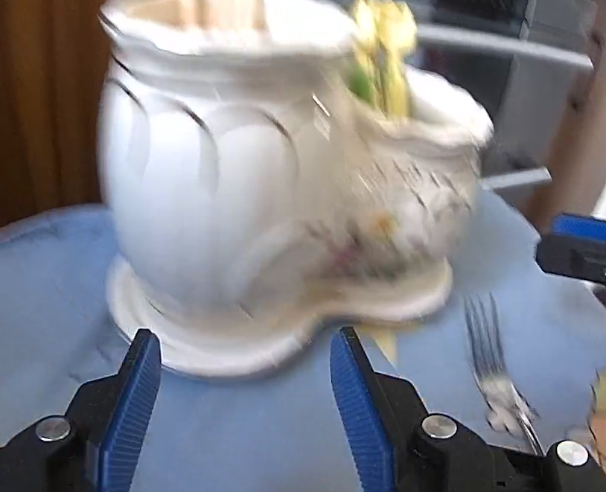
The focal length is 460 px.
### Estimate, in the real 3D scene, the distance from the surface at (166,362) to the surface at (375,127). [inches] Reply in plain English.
Somewhere around 5.1 inches.

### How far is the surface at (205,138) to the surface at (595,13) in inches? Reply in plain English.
It comes to 31.8 inches.

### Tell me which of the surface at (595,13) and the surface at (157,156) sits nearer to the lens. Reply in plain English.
The nearer one is the surface at (157,156).

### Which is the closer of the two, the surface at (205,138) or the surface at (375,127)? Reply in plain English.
The nearer one is the surface at (205,138).

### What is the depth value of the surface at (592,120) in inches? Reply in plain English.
About 32.4 inches from the camera.

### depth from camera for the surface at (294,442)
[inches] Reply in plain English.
Around 7.3 inches.

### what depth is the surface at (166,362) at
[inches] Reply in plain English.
The surface at (166,362) sits about 7.3 inches away.

